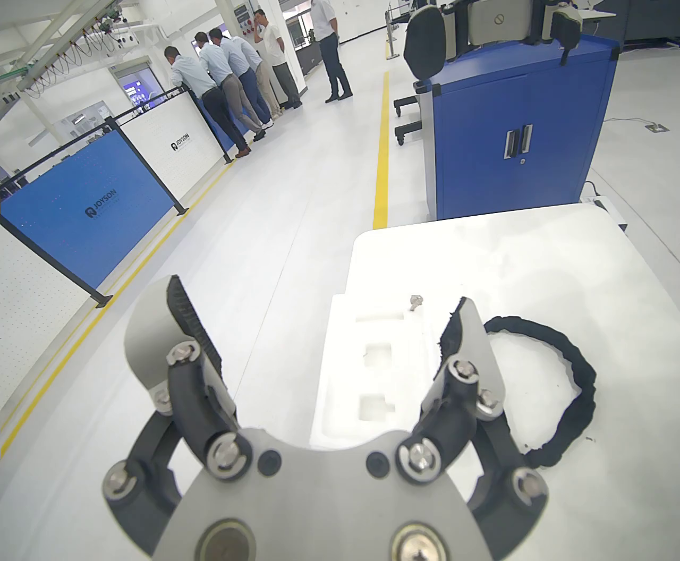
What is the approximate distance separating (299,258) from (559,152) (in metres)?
1.446

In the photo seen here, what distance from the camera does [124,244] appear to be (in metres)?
2.570

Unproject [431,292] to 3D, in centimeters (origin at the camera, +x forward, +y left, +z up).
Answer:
(54.6, -23.0, -1.7)

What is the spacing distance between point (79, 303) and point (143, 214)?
111.6 cm

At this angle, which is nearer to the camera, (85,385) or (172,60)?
(85,385)

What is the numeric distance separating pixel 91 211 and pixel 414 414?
316.5 centimetres

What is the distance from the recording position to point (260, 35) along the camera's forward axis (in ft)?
14.440

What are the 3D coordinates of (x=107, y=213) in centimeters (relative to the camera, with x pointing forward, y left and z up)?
(241.8, 216.6, 70.8)

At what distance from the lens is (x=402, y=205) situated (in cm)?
179.4

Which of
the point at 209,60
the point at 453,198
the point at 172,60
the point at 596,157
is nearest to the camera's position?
the point at 453,198

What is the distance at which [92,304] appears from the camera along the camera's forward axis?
2.329m

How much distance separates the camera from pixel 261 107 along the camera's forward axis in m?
4.516

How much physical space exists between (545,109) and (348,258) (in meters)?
1.122

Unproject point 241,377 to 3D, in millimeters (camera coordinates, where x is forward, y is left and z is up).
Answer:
(1292, 430, -474)

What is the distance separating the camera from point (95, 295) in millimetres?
2290

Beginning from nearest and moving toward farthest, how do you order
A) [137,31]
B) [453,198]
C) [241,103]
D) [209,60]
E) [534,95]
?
[534,95] < [453,198] < [209,60] < [241,103] < [137,31]

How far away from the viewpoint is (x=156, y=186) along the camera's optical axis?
2889mm

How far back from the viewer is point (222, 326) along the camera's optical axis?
1.578m

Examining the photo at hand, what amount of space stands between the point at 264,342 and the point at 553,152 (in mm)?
1591

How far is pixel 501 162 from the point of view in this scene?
3.369 feet

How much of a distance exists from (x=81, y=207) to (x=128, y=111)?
122.0 centimetres

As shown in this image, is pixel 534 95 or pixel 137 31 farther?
pixel 137 31

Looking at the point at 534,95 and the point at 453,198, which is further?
the point at 453,198
